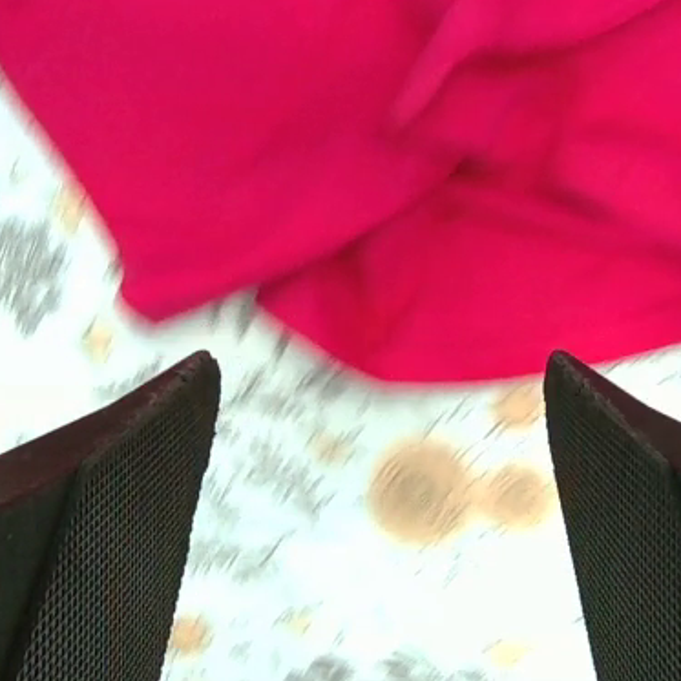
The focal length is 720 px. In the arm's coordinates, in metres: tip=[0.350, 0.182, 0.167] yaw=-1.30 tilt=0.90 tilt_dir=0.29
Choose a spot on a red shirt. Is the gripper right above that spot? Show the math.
Red shirt: at (404, 81)
Where the gripper would land: (395, 331)
Error right in the picture ≈ 0.004 m
Error up in the picture ≈ 0.100 m
Picture right, in the arm's axes = (cos(yaw), sin(yaw)) = (cos(-1.30), sin(-1.30)) = (0.267, -0.964)
Picture up, in the arm's axes = (-sin(yaw), cos(yaw)) = (0.964, 0.267)
Move = error right × picture right + error up × picture up = 0.004 × (0.267, -0.964) + 0.100 × (0.964, 0.267) = (0.097, 0.023) m
Goal = tip + move = (0.350, 0.182) + (0.097, 0.023) = (0.447, 0.205) m
Length of the move = √(0.097² + 0.023²) = 0.100 m
Lined up (within 0.02 m)? 0.100 ≥ 0.02, so no
